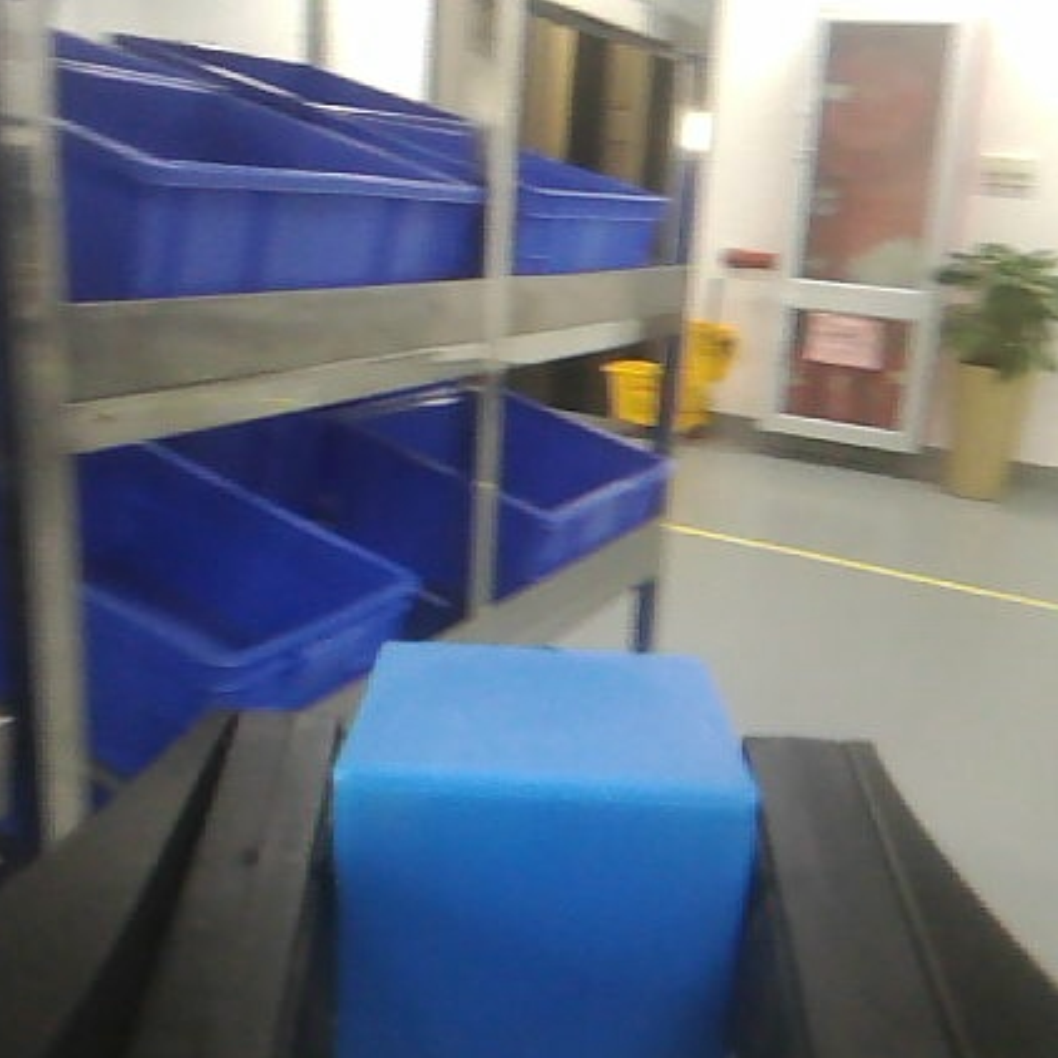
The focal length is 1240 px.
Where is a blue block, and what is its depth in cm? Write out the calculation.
Location: (547, 806)
Edge pixels: (339, 890), (742, 907)
Size in the image = √((742 - 339)² + (907 - 890)²) = 403 px
Real size ≈ 3.2 cm
Depth = focal length × real size / size in the image = 1240 × 3.2 / 403 = 9.8 cm
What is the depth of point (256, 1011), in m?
0.078
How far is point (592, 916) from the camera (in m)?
0.100
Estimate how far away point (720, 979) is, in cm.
10.1
